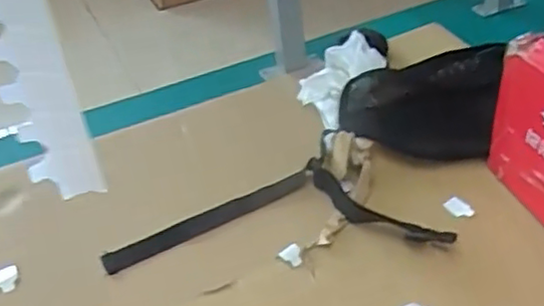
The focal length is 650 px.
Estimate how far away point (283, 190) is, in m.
0.59
